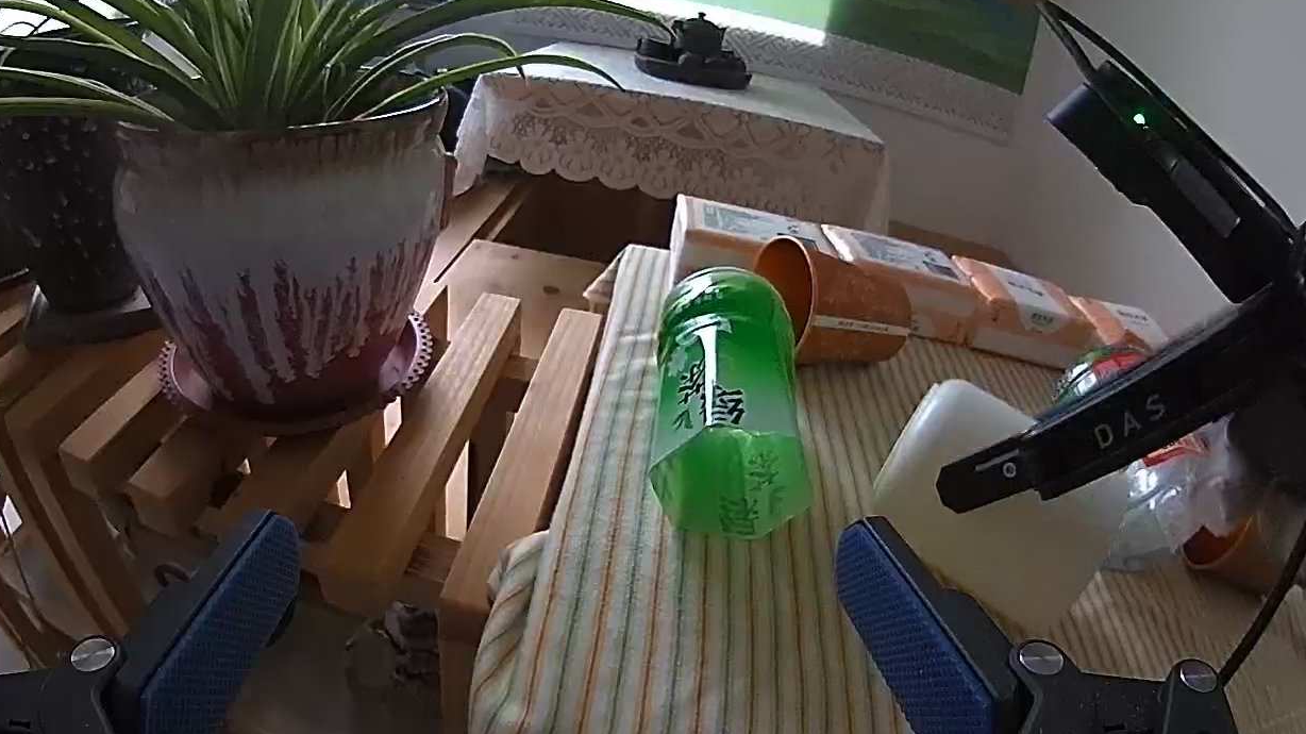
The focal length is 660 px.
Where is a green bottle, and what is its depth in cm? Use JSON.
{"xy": [727, 471], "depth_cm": 23.1}
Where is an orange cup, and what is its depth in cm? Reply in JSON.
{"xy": [846, 313], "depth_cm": 33.7}
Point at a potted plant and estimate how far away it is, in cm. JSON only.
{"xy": [279, 150], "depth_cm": 21.3}
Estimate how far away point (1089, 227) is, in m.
1.25
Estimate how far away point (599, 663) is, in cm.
19.4
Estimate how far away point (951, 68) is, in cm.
150.8
